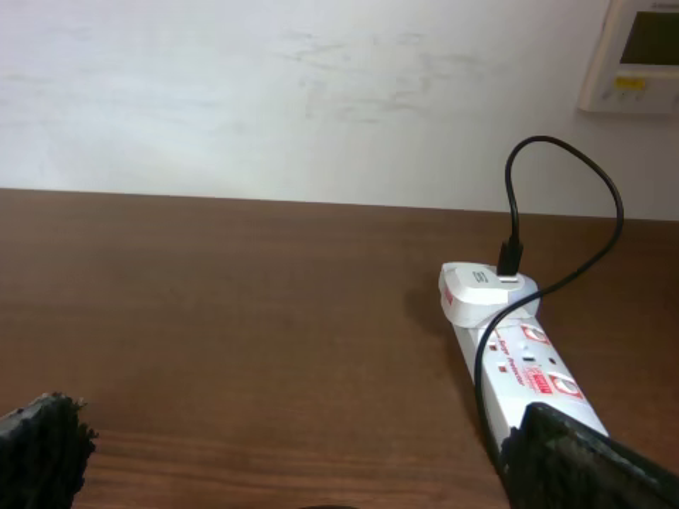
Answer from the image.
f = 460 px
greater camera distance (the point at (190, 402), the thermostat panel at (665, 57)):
thermostat panel at (665, 57)
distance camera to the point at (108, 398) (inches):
11.9
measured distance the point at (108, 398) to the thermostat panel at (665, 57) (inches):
25.9
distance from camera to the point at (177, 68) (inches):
21.1
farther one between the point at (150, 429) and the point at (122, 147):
point at (122, 147)
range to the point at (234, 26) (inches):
20.4
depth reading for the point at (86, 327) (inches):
14.3
